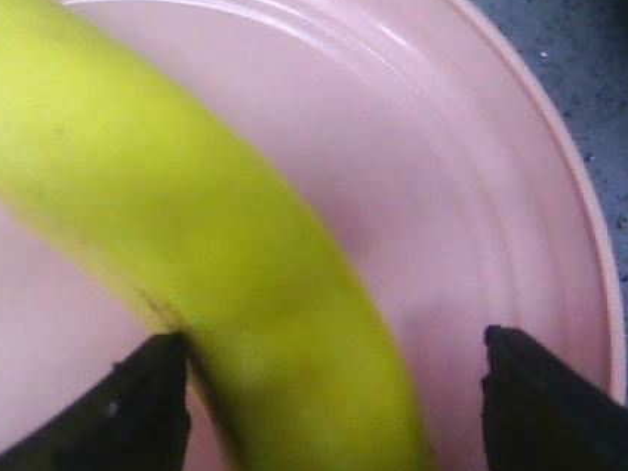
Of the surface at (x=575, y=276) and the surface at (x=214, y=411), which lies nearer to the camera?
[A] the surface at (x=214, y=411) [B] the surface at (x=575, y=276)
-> [A] the surface at (x=214, y=411)
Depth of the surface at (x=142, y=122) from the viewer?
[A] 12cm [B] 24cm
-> [A] 12cm
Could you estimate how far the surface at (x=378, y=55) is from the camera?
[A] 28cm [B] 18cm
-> [B] 18cm
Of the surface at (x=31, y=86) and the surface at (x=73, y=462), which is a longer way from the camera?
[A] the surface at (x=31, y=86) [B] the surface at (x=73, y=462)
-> [A] the surface at (x=31, y=86)
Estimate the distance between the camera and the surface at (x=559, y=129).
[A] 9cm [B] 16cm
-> [B] 16cm
